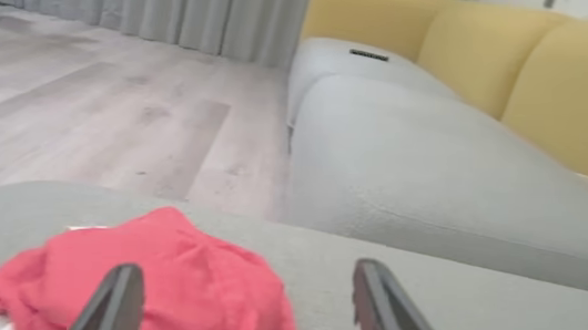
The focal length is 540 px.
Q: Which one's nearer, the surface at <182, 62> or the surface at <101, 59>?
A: the surface at <101, 59>
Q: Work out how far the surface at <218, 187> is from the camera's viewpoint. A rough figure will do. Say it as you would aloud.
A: five feet
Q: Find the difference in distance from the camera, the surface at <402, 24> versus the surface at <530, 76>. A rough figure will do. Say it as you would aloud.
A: four feet
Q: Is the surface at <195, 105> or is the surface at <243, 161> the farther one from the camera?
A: the surface at <195, 105>
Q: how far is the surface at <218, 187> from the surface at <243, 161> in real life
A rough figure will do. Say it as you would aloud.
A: one foot
